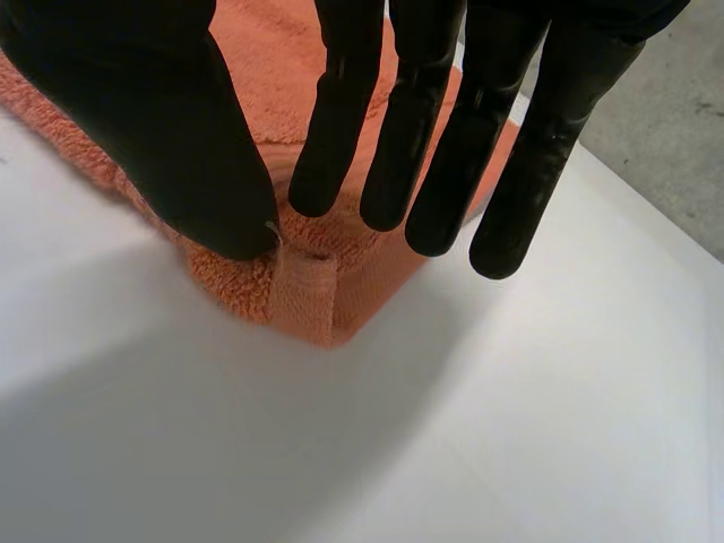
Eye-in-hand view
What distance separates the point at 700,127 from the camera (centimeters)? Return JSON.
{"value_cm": 49.2}

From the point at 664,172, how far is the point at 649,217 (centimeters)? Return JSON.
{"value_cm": 7.3}

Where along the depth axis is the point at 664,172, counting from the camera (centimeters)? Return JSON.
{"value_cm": 52.3}

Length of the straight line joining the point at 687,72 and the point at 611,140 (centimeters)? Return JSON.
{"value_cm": 9.7}

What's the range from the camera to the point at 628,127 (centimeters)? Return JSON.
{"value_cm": 53.1}

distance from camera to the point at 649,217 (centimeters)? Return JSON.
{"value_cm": 49.5}

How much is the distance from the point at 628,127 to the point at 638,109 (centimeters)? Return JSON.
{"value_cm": 2.2}

